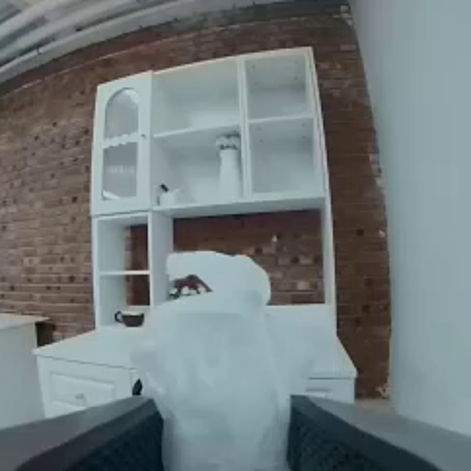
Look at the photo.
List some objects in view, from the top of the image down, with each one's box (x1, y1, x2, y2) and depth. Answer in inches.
1. white hutch cabinet: [37, 49, 356, 415], 46.3 in
2. white bottle: [216, 134, 241, 200], 46.4 in
3. white desk: [35, 306, 356, 417], 31.8 in

